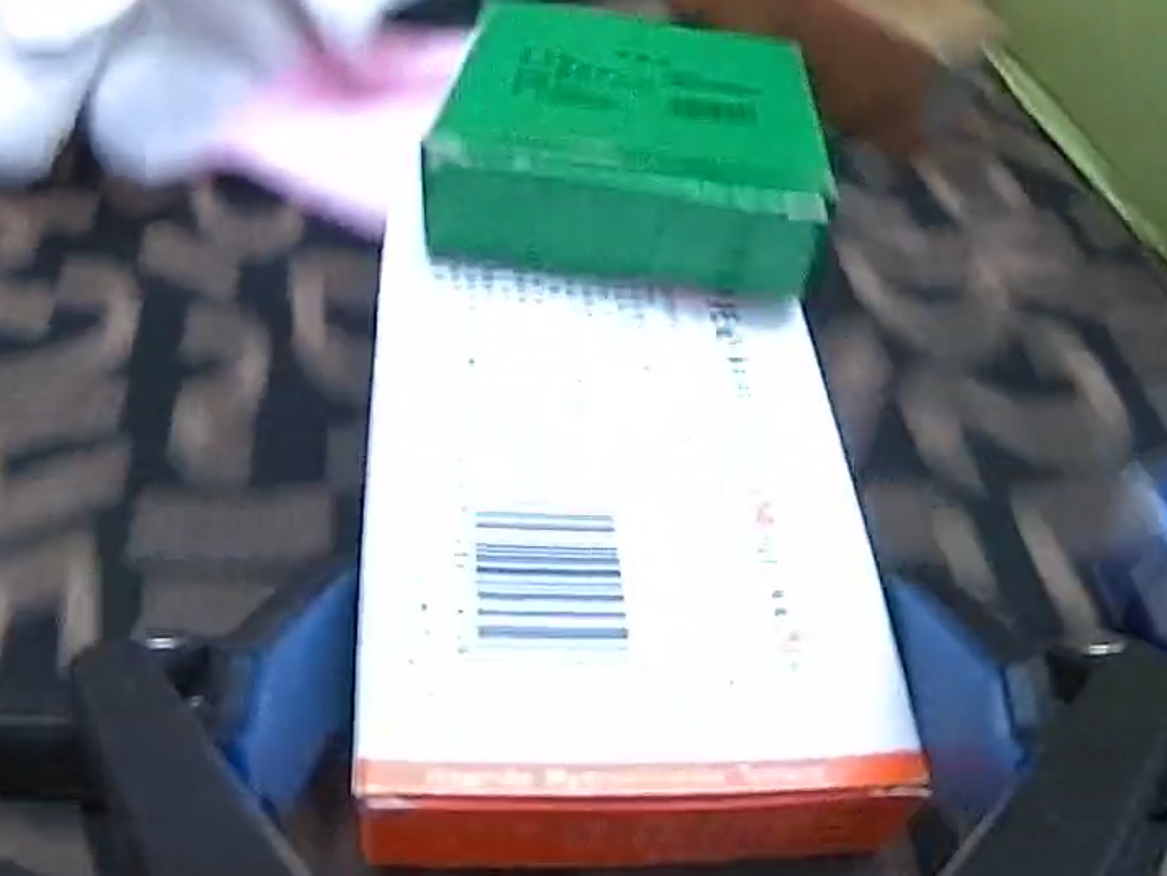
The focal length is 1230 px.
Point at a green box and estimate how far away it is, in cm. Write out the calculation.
Position in the image: (585, 143)
Endpoints: (436, 121), (831, 176)
Span in pixels = sqrt((831 - 436)^2 + (176 - 121)^2) = 399 px
Real span ≈ 5.9 cm
Depth = focal length * real span / span in pixels = 1230 * 5.9 / 399 = 18.2 cm
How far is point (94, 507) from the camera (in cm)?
18.0
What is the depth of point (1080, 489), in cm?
19.2
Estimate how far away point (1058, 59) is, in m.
0.267
